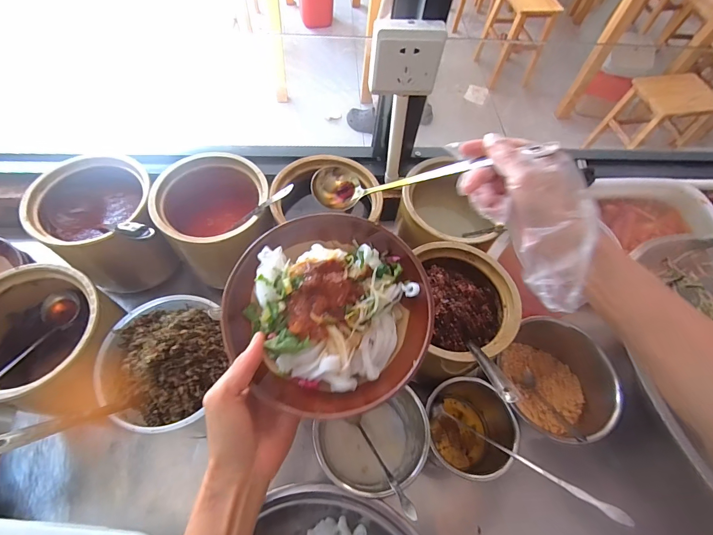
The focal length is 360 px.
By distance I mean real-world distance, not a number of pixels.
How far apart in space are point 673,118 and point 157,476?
2542mm

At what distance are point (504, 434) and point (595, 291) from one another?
29.0 centimetres

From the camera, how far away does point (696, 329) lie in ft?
0.931

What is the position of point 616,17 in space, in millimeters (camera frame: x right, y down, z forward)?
(1268, -1225, 1788)

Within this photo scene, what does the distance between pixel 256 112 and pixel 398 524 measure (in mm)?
2161

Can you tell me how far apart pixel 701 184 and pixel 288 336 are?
0.919 meters

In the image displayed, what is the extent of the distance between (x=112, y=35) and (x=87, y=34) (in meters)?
0.122

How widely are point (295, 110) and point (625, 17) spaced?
1.727 m

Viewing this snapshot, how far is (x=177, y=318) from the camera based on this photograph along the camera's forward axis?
43.0 cm

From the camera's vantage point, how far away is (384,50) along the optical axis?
435 millimetres

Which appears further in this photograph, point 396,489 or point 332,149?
point 332,149

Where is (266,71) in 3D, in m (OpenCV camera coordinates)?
(-0.506, -1.101, 2.021)

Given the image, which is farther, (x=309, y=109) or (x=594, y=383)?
(x=309, y=109)

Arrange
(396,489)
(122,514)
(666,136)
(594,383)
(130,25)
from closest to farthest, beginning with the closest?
(396,489) < (122,514) < (594,383) < (130,25) < (666,136)

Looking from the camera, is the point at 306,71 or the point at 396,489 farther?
the point at 306,71

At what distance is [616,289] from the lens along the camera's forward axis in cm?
30.4

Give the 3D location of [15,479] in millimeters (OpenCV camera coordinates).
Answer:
(-449, 278, 472)

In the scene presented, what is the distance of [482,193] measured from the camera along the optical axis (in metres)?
0.351

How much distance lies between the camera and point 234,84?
190.7 centimetres

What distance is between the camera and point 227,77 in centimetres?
184.5

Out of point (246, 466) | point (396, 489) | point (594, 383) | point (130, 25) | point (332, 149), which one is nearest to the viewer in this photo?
point (246, 466)

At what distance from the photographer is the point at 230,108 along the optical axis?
1.919m

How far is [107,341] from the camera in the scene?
0.411 metres
